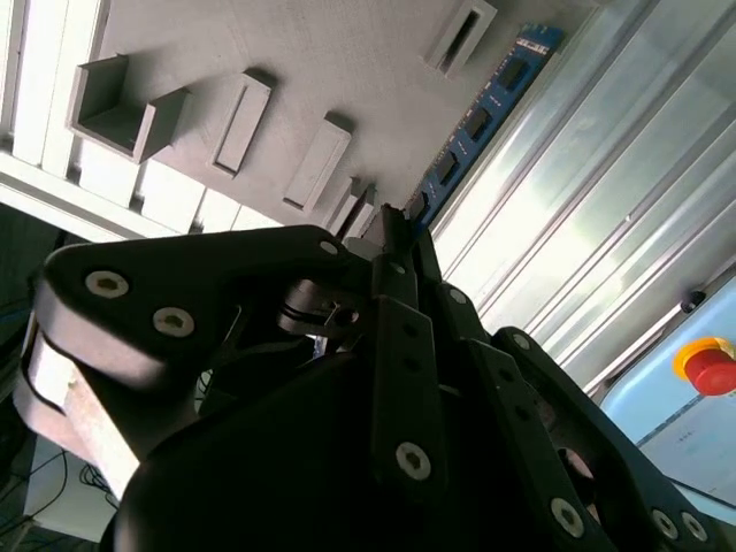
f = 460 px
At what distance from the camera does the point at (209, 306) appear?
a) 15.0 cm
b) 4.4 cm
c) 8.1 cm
c
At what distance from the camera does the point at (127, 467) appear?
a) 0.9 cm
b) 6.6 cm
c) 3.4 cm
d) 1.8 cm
b
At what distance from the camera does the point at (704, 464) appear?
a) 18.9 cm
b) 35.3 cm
b
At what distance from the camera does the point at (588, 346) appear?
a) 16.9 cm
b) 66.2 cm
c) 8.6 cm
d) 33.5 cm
d
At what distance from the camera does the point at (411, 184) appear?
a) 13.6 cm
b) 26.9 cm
b
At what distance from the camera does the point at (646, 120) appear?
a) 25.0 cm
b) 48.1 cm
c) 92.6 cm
a
